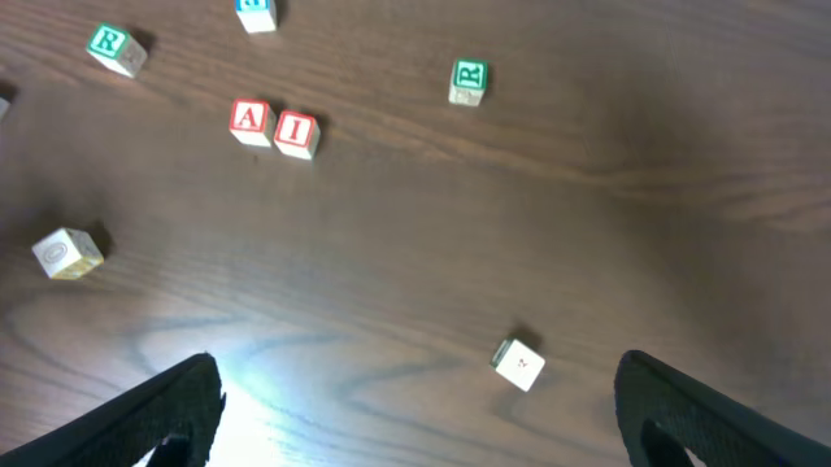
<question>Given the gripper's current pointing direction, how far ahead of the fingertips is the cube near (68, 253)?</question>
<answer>about 232 mm</answer>
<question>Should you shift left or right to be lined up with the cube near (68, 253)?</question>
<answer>left</answer>
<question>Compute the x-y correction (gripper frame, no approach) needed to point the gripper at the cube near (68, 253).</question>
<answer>285 mm to the left, then 88 mm down</answer>
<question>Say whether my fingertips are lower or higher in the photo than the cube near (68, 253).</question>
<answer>lower</answer>
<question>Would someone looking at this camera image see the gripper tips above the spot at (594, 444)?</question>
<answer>yes</answer>
